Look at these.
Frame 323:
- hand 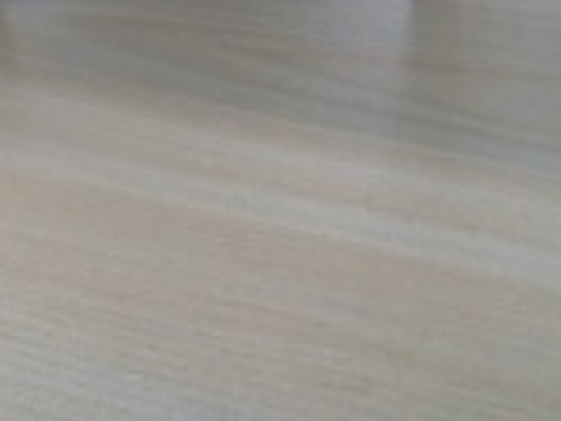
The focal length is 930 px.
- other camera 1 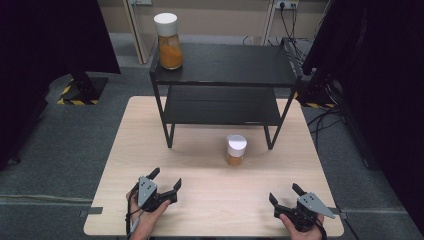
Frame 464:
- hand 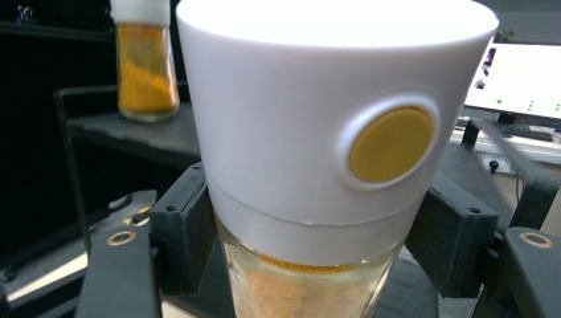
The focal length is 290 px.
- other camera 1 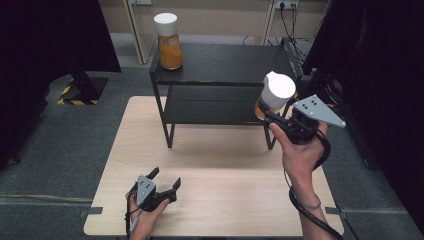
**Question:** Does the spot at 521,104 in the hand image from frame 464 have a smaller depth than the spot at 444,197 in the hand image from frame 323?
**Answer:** No.

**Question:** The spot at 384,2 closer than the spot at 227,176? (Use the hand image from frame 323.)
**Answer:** No.

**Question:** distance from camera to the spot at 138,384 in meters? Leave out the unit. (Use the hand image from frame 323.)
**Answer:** 0.173

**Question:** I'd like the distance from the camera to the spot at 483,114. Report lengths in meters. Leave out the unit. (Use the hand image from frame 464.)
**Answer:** 1.722

